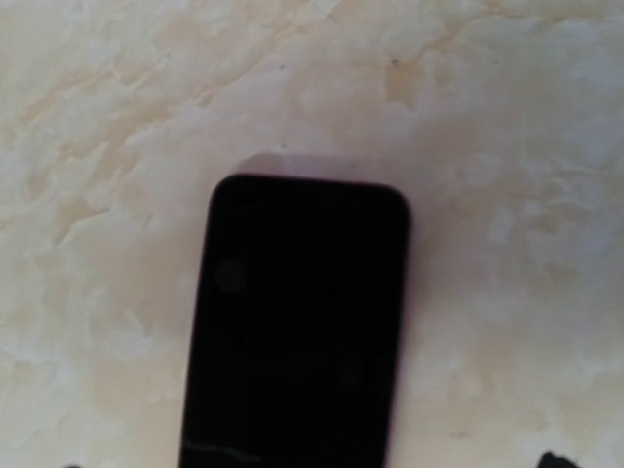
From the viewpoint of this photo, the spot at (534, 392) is 16.0 centimeters away.
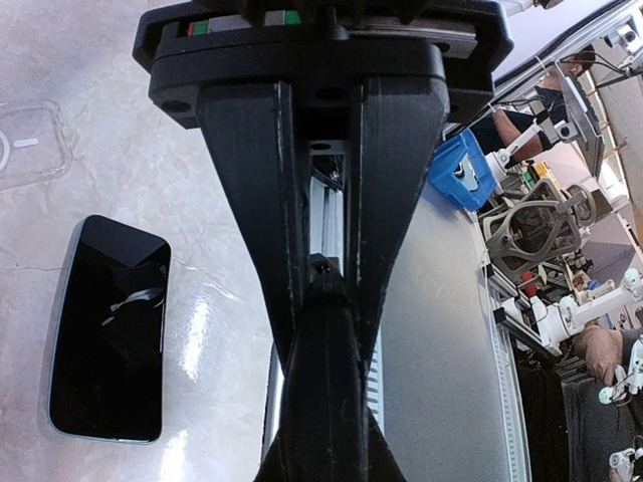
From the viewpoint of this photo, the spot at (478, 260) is 75.8 centimeters away.
